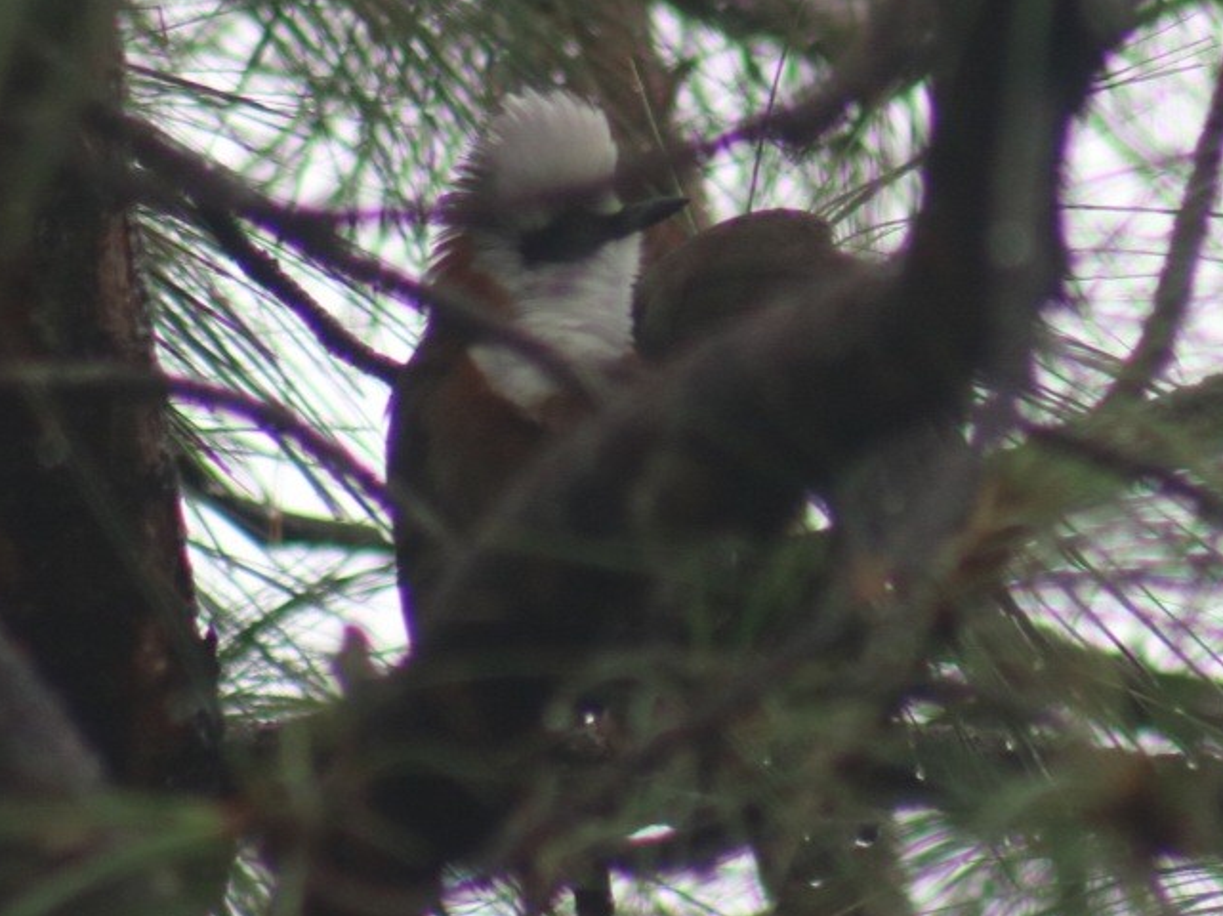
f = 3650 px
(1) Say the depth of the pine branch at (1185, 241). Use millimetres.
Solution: It's about 1029 mm away.
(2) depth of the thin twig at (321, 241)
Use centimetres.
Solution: I'd say 106.0 cm.
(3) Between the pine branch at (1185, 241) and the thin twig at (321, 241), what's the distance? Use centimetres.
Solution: Best guess: 24.8 cm.
